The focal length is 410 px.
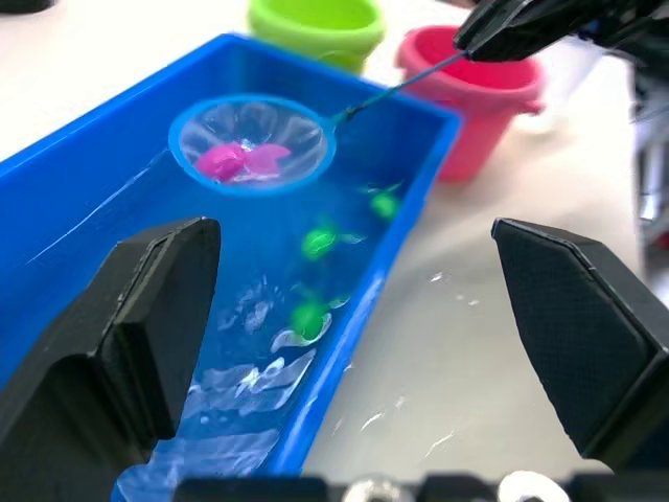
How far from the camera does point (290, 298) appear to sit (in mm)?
231

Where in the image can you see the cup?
(564, 77)

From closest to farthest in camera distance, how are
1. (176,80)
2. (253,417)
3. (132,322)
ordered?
(132,322), (253,417), (176,80)

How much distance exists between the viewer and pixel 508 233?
0.092 meters

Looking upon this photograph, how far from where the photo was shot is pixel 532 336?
8.0 cm

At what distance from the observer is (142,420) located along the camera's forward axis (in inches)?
2.48

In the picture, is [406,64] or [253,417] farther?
[406,64]

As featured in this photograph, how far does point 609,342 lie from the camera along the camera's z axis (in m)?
0.061

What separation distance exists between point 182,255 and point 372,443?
0.559ft

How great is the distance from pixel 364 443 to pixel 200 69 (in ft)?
0.856

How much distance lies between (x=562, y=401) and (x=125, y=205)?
25.5cm

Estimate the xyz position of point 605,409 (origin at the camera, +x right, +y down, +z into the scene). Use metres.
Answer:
(0.041, 0.024, 0.062)

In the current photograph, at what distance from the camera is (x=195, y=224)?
8.1 centimetres

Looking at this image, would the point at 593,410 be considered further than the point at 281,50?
No

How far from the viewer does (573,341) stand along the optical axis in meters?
0.068

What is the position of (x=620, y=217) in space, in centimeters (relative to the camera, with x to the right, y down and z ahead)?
(25.1, -3.0, 35.7)

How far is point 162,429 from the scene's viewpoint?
2.62 inches

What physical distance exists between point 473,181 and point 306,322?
0.208 meters
